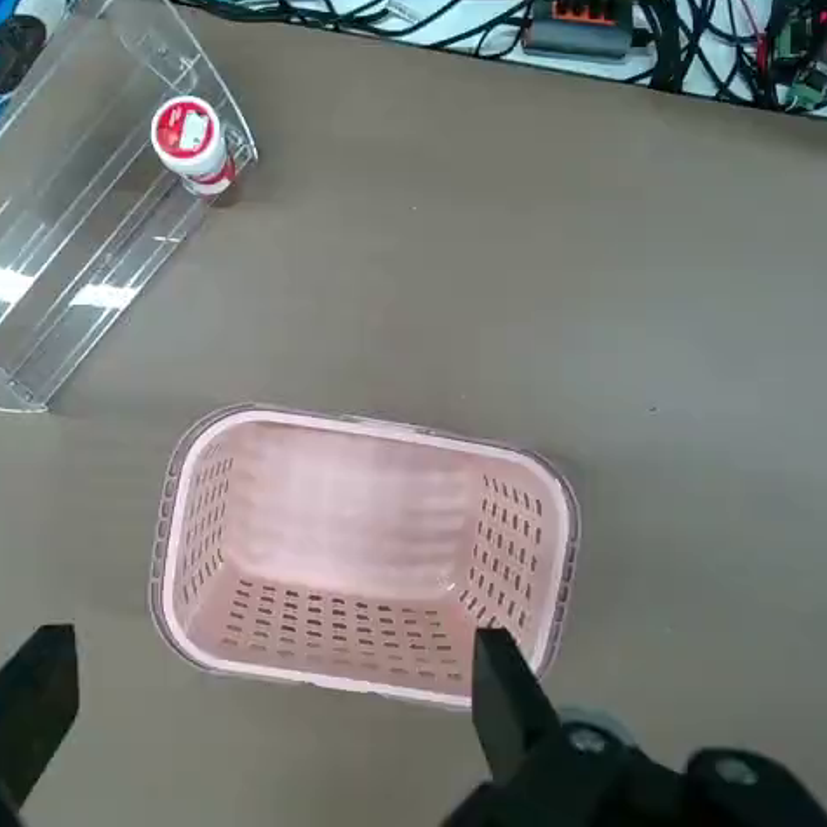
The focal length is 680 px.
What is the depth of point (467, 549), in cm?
64.9
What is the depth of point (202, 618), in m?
0.53
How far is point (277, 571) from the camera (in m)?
0.66
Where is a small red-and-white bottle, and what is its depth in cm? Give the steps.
Position in the image: (187, 141)
Endpoints: (162, 162), (225, 131)
Span in the image = √((225 − 162)² + (162 − 131)²) = 70 px
Real span ≈ 5.4 cm
Distance from the camera = focal length × real span / span in the image = 680 × 5.4 / 70 = 52.5 cm
